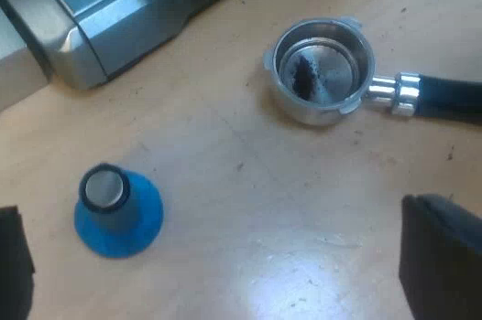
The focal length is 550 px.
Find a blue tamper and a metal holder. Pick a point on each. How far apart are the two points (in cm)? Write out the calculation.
Blue tamper: pixel (116, 210), depth ≈ 26.1 cm
Metal holder: pixel (323, 70), depth ≈ 34.0 cm
Offset across the image ≈ 13.6 cm
Depth offset = 34.0 − 26.1 = 7.9 cm
Straight-line distance = √(offset across the image² + depth offset²) = √(13.6² + 7.9²) = 15.7 cm
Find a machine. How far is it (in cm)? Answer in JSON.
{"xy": [134, 0], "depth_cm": 32.0}
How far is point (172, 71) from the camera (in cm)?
36.3
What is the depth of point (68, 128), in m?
0.347
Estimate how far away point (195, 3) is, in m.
0.348
